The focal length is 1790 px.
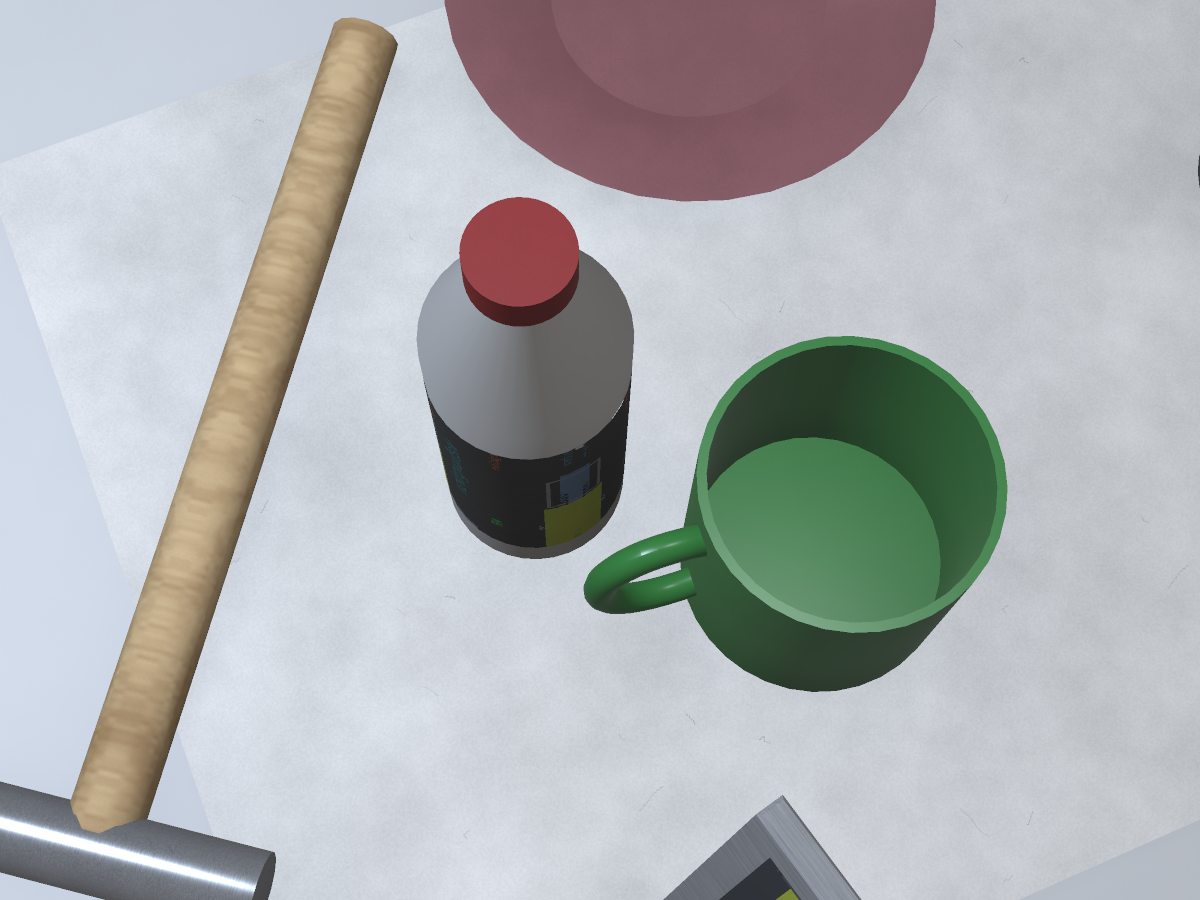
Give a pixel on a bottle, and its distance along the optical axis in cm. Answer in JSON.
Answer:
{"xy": [528, 381], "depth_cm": 47.4}

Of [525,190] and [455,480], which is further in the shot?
[525,190]

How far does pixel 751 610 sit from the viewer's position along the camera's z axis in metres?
0.531

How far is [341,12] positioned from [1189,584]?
1.228 feet

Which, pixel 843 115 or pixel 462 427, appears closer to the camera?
pixel 462 427

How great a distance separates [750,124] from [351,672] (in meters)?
0.245

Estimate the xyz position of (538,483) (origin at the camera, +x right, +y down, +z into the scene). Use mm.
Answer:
(-18, 10, 529)

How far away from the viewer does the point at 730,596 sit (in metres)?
0.538

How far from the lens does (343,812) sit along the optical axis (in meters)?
0.584

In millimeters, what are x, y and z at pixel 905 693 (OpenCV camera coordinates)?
(102, 82, 599)

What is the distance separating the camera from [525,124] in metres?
0.649

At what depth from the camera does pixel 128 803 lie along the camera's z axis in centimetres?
56.2

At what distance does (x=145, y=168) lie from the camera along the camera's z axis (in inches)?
25.86

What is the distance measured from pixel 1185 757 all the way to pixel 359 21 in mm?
386

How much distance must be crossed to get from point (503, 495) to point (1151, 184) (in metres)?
0.283

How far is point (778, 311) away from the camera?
2.105ft

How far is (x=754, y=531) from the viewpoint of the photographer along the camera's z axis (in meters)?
0.612

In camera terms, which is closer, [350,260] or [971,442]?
[971,442]
